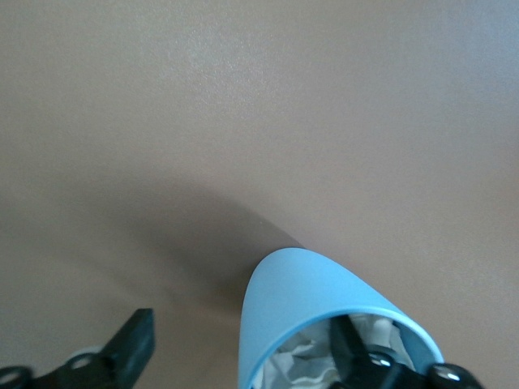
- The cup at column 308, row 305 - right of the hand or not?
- yes
